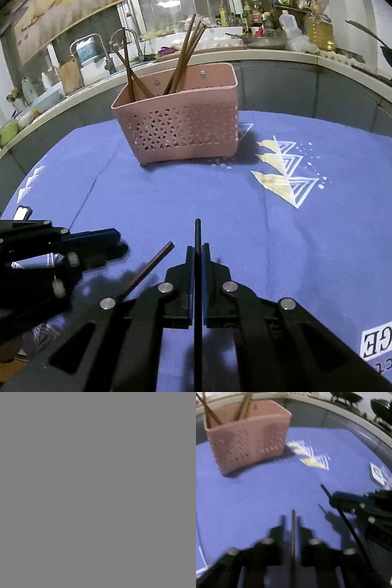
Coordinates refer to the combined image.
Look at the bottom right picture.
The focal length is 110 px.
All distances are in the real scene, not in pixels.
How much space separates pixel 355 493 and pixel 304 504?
13.8cm

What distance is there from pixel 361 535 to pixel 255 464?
26.5cm

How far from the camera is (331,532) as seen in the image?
174 millimetres

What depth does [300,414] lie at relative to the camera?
0.71 metres

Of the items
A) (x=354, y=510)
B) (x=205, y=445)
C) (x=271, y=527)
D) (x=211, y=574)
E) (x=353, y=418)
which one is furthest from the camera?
(x=353, y=418)

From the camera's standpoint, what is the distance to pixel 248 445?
0.18 meters

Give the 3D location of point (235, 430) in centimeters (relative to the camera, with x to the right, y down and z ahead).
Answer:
(-9.2, -9.8, 14.3)

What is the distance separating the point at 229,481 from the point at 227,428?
10.2 centimetres

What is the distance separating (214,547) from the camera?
118 mm

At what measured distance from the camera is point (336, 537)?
0.17m

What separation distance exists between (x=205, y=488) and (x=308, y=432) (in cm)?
39.4

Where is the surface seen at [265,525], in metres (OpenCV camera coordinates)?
(-0.043, 0.053, 0.160)

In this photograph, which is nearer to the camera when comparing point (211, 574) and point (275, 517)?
point (211, 574)

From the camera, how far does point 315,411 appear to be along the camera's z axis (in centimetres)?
61.5

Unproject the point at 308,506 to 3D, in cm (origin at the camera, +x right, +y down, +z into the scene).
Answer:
(2.5, 2.9, 19.5)

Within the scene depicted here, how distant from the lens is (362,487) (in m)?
0.26

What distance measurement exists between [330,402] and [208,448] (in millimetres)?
854

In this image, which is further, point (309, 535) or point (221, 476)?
point (221, 476)

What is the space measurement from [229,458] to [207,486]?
73 mm

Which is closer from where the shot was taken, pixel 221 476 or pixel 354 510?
pixel 354 510

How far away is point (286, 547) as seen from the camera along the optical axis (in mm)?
145

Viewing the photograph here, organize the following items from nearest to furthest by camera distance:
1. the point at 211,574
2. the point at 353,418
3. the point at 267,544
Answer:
1. the point at 211,574
2. the point at 267,544
3. the point at 353,418

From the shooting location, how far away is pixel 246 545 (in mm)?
135
